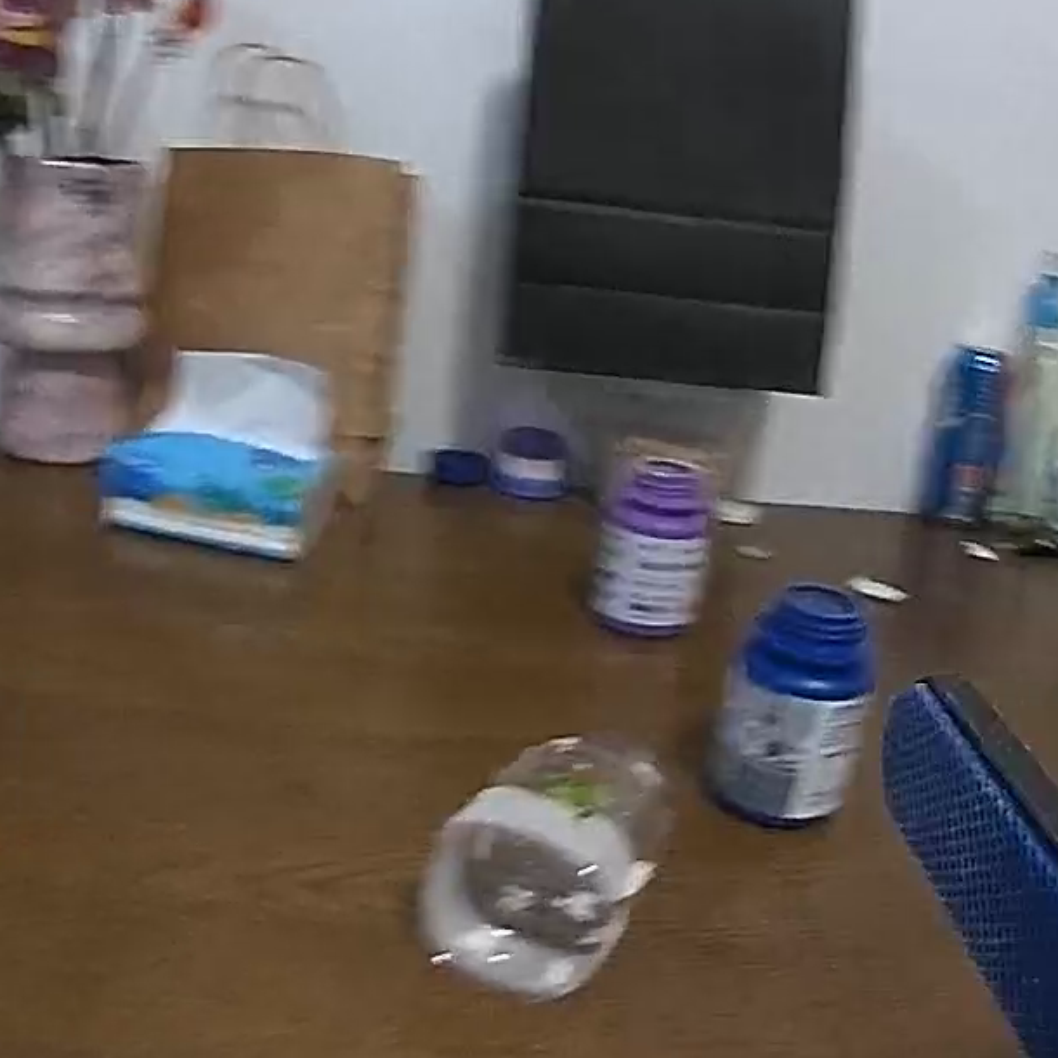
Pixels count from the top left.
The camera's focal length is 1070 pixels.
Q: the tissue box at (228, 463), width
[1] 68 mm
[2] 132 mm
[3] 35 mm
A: [2]
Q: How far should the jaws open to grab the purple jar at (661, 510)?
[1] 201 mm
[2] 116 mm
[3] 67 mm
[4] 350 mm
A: [3]
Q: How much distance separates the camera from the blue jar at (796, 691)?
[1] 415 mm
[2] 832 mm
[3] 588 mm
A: [1]
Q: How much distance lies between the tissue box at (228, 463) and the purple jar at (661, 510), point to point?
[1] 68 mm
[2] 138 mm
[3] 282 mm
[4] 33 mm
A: [3]
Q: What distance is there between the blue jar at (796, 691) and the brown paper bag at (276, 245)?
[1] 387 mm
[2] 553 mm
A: [2]
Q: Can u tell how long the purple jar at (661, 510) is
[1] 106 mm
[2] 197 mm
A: [1]
